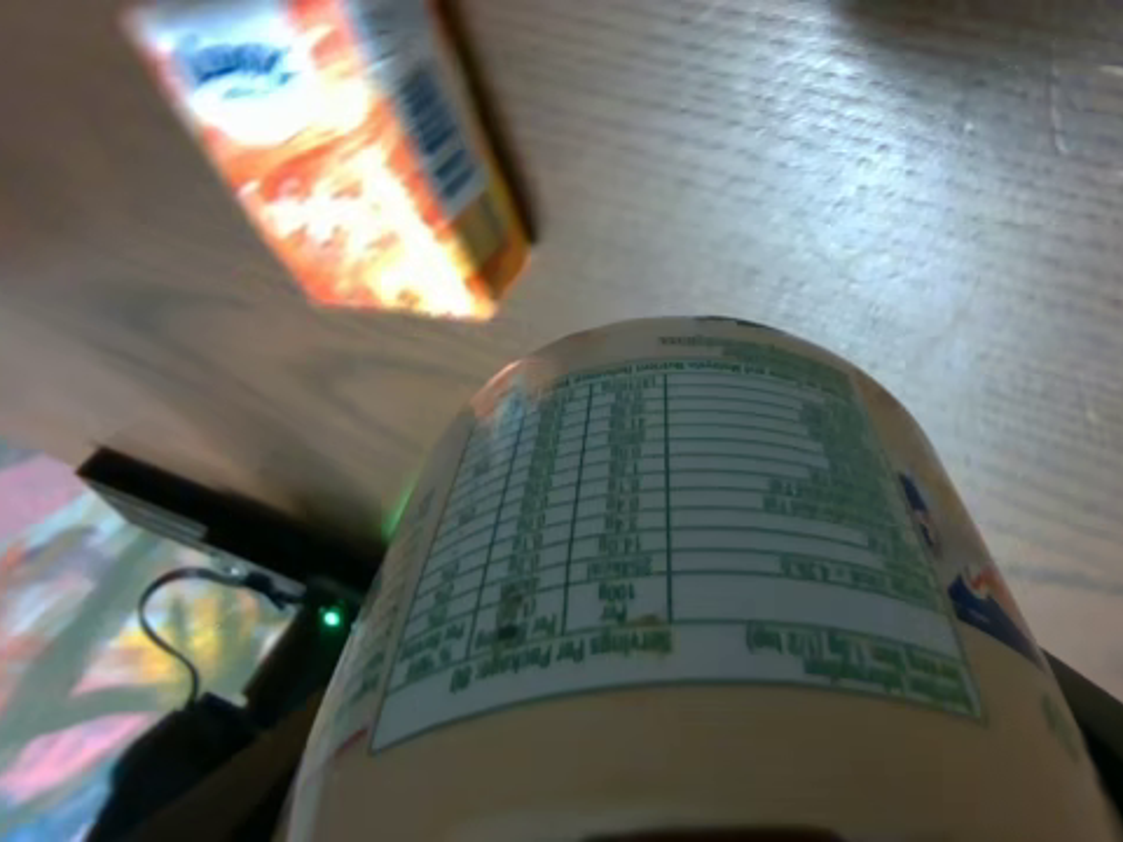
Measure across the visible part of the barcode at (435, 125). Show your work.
True span ~ 2.7 cm
Edge pixels: (413, 70), (465, 200)
Span in the image = sqrt((465 - 413)**2 + (200 - 70)**2) = 140 px
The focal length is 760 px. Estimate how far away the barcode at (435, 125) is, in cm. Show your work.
Depth = focal length * true span / span in the image = 760 * 2.7 / 140 = 14.7 cm
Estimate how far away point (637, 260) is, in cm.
17.8
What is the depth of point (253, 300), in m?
0.258
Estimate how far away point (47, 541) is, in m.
1.031
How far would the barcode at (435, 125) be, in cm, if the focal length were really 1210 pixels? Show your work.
Depth = focal length * true span / span in the image = 1210 * 2.7 / 140 = 23.3 cm
